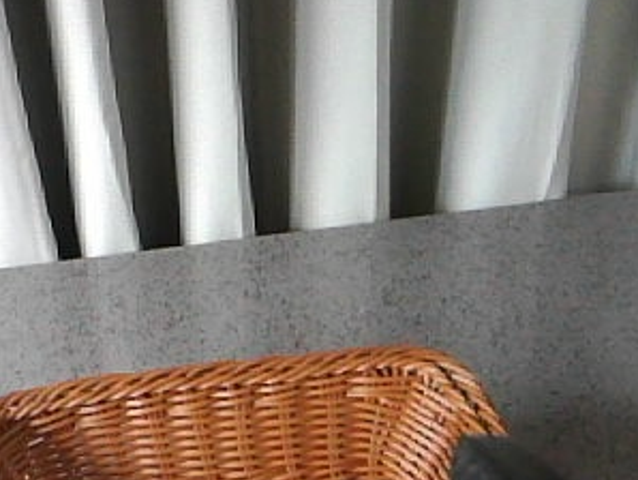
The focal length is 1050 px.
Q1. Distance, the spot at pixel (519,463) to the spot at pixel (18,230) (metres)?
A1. Roughly 0.626 meters.

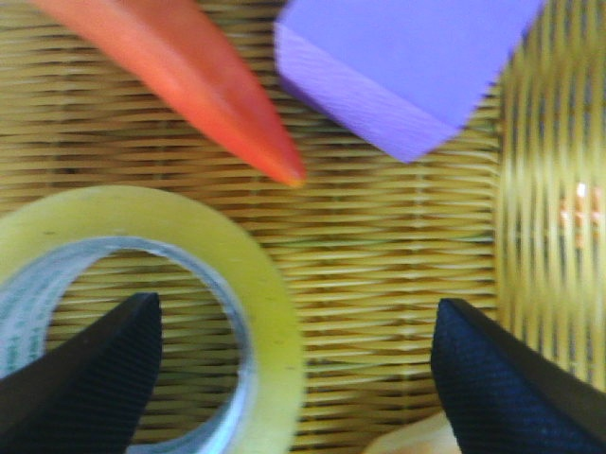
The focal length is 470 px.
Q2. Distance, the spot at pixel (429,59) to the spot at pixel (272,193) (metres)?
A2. Roughly 0.082 meters.

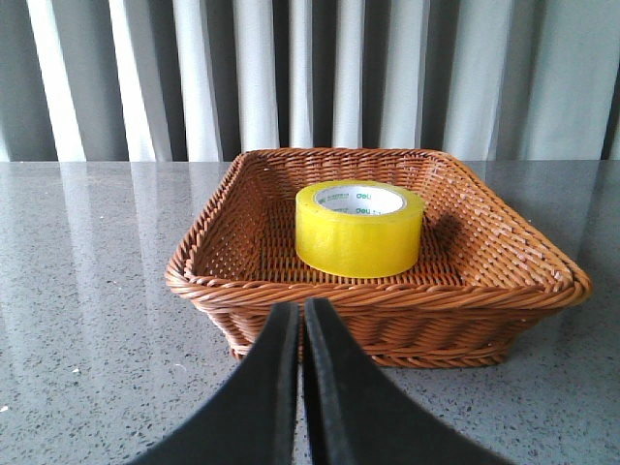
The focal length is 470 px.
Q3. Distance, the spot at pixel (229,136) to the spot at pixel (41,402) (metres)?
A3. Roughly 0.570 meters.

